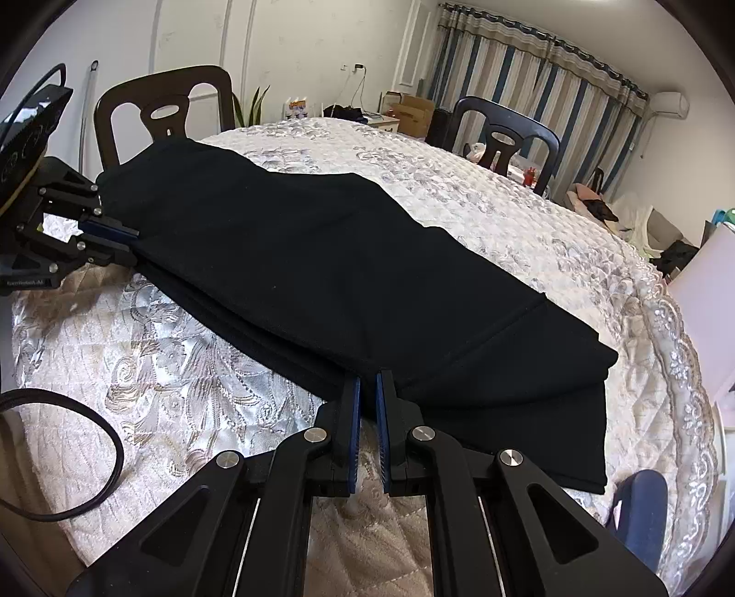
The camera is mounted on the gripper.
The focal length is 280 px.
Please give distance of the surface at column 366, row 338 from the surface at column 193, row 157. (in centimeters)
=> About 29.7 cm apart.
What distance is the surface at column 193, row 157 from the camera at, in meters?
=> Somewhere near 0.251 m.
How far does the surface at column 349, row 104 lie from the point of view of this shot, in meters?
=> Roughly 2.156 m.
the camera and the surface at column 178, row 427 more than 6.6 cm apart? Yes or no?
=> yes
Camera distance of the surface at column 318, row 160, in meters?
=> 0.362 m from the camera.
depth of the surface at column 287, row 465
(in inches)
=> Approximately 2.5 in.
